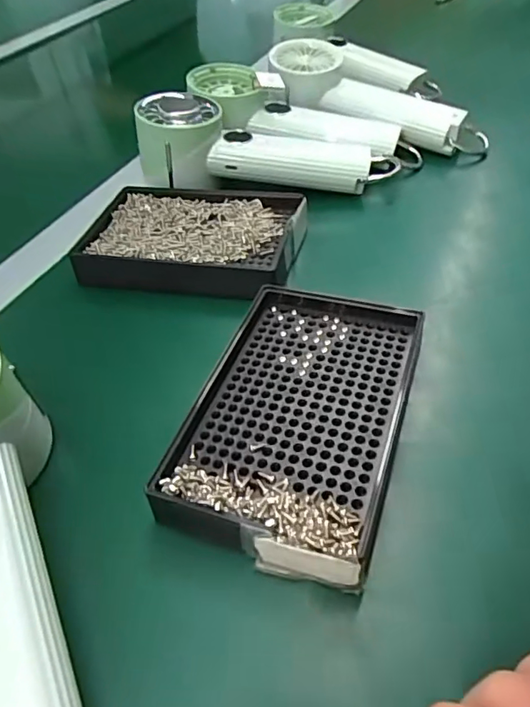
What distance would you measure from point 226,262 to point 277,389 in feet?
0.366

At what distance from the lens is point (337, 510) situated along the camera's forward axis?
0.672ft

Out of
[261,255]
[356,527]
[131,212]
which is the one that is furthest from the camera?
[131,212]

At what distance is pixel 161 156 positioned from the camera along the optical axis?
15.43 inches

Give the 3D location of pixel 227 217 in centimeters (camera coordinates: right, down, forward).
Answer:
(-2.6, -9.6, 36.8)

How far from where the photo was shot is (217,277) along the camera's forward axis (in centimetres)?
31.8

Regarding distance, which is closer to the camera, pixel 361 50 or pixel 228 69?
pixel 228 69

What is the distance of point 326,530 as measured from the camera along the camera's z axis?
195mm

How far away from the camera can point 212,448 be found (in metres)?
0.233

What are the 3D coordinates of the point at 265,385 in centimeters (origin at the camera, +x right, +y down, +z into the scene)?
(0.0, 1.6, 25.6)

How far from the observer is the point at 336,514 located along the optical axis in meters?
0.204

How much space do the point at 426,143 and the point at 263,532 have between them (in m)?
0.362

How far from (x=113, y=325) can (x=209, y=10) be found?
128.4 centimetres

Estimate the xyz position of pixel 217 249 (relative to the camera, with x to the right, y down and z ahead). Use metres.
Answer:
(-0.030, -0.067, 0.336)

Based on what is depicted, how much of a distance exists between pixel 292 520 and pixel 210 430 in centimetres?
6.1

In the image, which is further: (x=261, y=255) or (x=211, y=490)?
(x=261, y=255)

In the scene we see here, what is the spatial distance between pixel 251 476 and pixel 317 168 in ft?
0.841

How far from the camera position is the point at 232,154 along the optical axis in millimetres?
391

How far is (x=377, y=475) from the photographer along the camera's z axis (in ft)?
0.709

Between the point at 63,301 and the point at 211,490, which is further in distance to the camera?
the point at 63,301

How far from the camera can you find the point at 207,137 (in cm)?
38.8

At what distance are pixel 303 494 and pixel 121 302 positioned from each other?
19.0 centimetres

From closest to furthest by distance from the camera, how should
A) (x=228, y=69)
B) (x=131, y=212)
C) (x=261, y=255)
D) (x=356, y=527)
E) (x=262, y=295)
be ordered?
1. (x=356, y=527)
2. (x=262, y=295)
3. (x=261, y=255)
4. (x=131, y=212)
5. (x=228, y=69)
